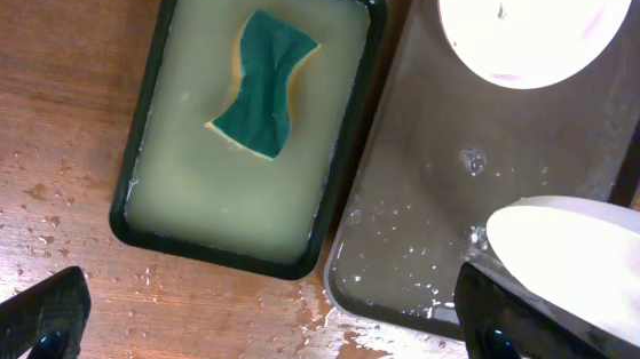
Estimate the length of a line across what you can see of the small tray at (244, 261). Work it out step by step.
Real size ≈ 20.6 cm
Edges: (142, 85), (355, 137)
Apparent size = √((355 - 142)² + (137 - 85)²) = 219 px
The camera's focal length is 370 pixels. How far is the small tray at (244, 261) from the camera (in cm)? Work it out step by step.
Distance from the camera = focal length · real size / apparent size = 370 · 20.6 / 219 = 34.8 cm
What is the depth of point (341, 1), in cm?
35.1
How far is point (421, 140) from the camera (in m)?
0.377
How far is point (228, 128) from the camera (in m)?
0.334
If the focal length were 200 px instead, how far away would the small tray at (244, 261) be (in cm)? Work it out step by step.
Distance from the camera = focal length · real size / apparent size = 200 · 20.6 / 219 = 18.8 cm
